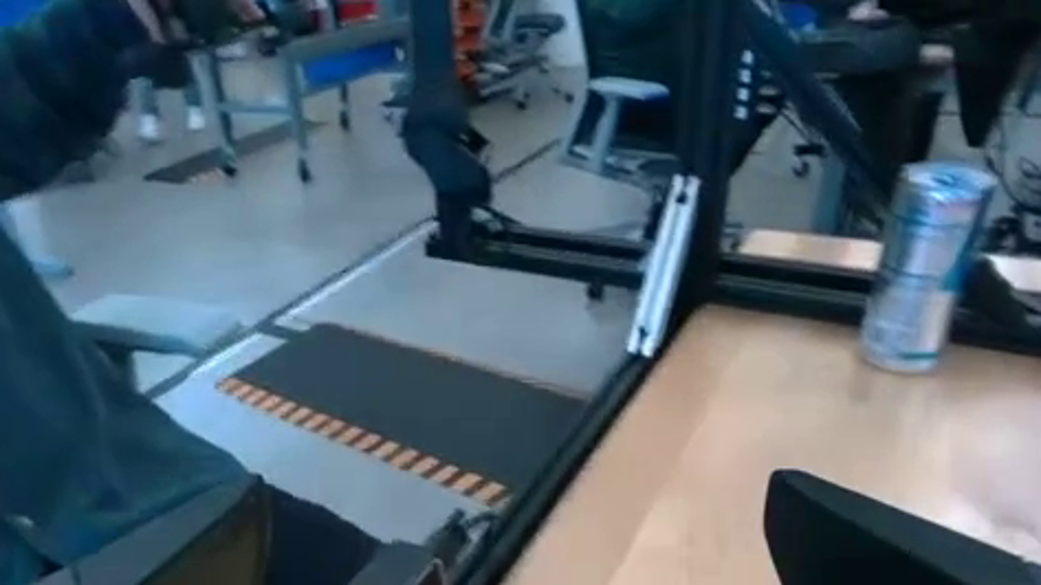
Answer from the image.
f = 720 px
the silver can @ (x=943, y=190) longest dimension (centimetres): 13.9
the silver can @ (x=943, y=190) depth (centimetres): 44.0
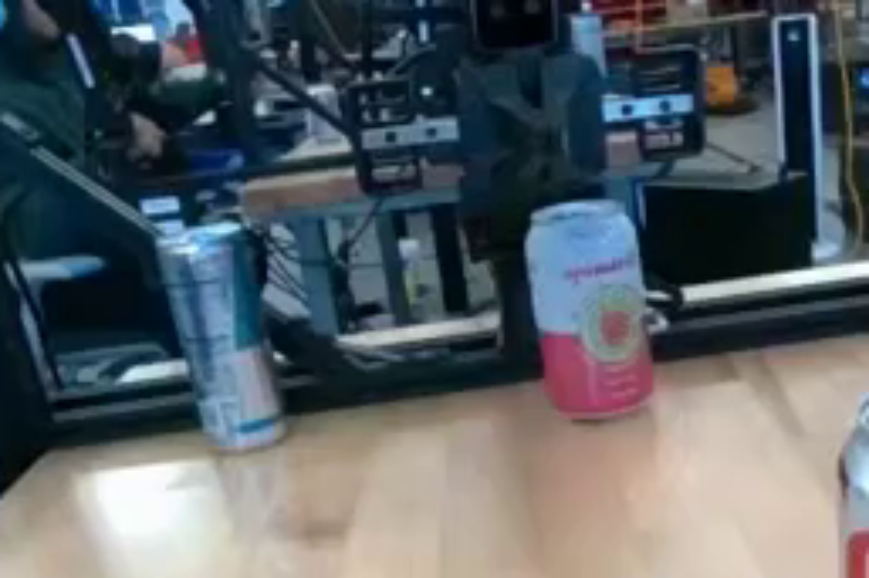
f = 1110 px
the pink can @ (x=579, y=245) longest dimension (centimetres): 12.3
the pink can @ (x=579, y=245) depth (centimetres): 62.3
